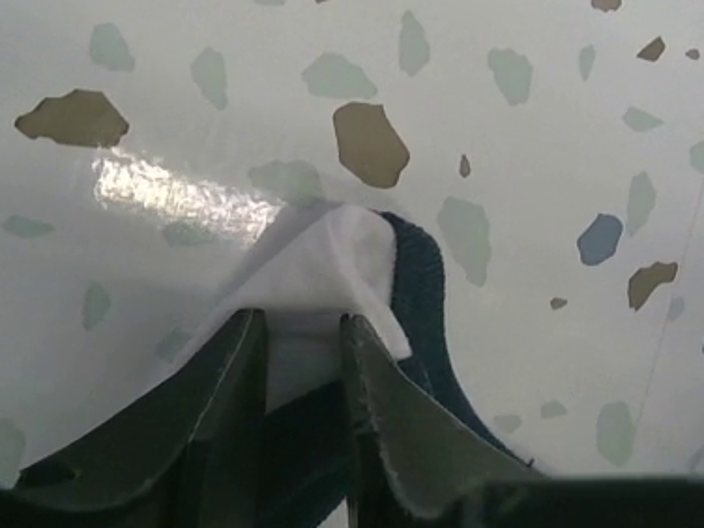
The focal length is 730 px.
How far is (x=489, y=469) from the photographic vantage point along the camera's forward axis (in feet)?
0.253

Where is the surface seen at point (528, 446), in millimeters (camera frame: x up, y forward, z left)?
(-46, 190, -45)

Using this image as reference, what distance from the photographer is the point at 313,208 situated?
157 mm

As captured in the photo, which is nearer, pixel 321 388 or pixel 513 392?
pixel 321 388

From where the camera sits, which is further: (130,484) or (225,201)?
(225,201)

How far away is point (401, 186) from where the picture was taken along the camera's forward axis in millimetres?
166

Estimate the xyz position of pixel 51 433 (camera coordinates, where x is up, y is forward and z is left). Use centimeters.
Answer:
(-3.2, 14.1, 5.8)

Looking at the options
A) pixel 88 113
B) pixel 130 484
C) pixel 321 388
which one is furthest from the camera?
pixel 321 388

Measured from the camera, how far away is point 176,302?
0.148 m

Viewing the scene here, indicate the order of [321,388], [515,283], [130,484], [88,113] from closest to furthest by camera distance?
1. [130,484]
2. [88,113]
3. [321,388]
4. [515,283]

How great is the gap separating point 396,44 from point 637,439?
128 millimetres

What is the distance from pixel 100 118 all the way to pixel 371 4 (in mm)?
63

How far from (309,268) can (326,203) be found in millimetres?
16

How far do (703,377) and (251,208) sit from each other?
14.4 cm

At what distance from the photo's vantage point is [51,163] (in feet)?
0.441

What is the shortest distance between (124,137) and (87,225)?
0.060ft

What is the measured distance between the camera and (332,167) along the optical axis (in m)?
0.158

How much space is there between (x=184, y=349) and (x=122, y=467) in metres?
0.074

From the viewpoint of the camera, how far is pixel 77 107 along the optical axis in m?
0.135

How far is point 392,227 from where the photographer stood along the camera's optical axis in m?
0.161

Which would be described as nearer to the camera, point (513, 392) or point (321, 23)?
point (321, 23)

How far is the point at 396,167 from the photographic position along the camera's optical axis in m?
0.164

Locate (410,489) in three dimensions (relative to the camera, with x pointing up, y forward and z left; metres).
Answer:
(-0.020, 0.068, -0.005)
